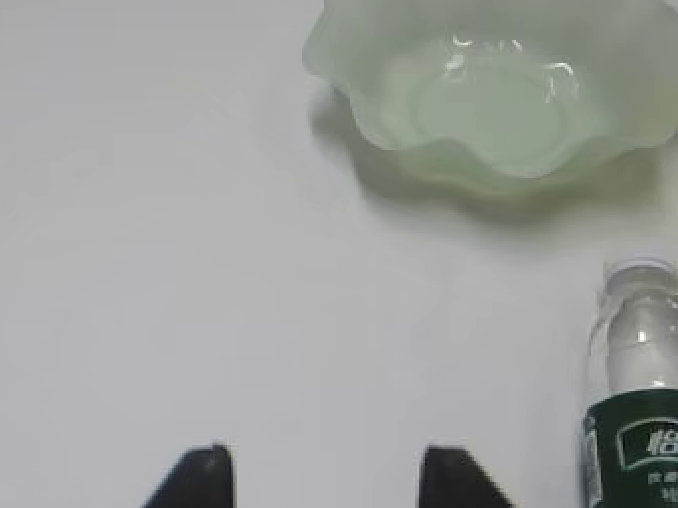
the bottle near 677,451/the surface at 368,214 farther from lens ... surface at 368,214
point-to-point distance the surface at 425,101–the bottle near 677,451 (metres) ... 0.282
the surface at 97,111 z-depth (metres) ... 0.553
